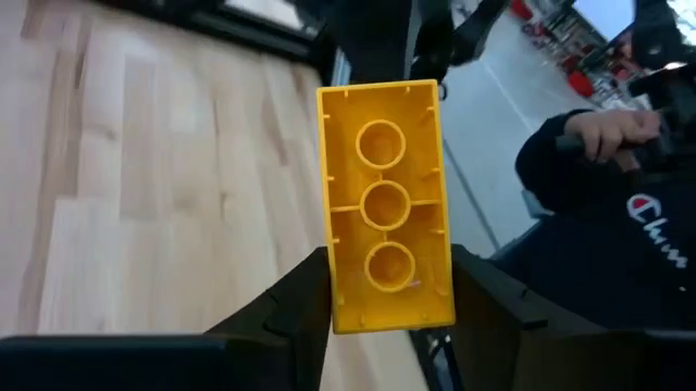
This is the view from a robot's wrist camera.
Measured point to point, the spot at <39, 280> and the yellow rectangular plastic brick at <386, 201> are 28.4 centimetres apart.
Looking at the spot at <255, 227> and the yellow rectangular plastic brick at <386, 201>, the camera sits closer to the yellow rectangular plastic brick at <386, 201>.
The distance between the lens and the spot at <297, 375> is 6.3 centimetres.
Ranking the spot at <39, 280> and the spot at <79, 53> by depth, the farther comes out as the spot at <79, 53>.
The depth gap between the spot at <408, 156> and the farther spot at <150, 226> is 21.6 centimetres.
As the crow flies, the spot at <150, 226> to the spot at <297, 375> is 29.8 centimetres.
From the viewpoint of this photo, the spot at <291, 230> is 38.9 centimetres away.
The distance separating the spot at <79, 53> and the spot at <408, 156> is roughly 43.5 centimetres.
